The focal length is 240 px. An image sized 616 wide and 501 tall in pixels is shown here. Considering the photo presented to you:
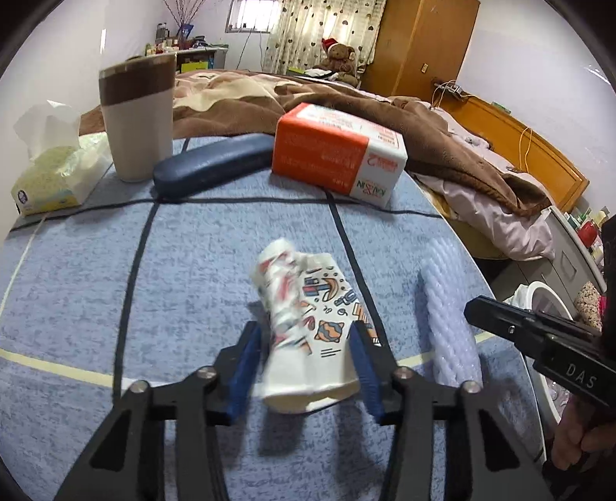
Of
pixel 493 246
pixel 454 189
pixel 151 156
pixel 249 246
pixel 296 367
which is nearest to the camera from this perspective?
pixel 296 367

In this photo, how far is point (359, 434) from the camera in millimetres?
96

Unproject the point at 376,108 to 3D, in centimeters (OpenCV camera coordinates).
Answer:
(17.9, -37.3, 52.7)

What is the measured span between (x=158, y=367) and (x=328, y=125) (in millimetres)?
231

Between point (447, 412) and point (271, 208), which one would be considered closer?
point (447, 412)

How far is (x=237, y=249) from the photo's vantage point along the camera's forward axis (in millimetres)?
164

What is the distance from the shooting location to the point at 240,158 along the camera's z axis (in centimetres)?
21.8

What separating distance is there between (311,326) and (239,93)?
2.124 ft

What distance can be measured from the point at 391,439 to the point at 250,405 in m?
0.080

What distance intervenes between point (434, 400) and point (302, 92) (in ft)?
3.082

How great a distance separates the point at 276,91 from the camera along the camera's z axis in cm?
74.9

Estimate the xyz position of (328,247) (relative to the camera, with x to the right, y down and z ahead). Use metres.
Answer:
(0.016, -0.002, 0.184)

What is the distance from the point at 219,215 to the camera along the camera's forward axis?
0.602 ft

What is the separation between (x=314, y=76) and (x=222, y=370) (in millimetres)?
2291

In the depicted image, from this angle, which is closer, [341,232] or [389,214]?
[341,232]

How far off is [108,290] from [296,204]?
169 mm

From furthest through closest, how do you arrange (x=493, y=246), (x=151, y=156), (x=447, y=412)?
(x=493, y=246)
(x=151, y=156)
(x=447, y=412)

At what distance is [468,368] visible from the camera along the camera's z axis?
0.106m

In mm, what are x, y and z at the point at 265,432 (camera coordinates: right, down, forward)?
(-21, 87, 90)

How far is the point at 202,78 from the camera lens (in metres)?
0.926

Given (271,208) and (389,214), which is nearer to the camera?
(271,208)

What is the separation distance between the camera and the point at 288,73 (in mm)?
1789

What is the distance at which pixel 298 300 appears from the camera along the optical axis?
0.375 feet
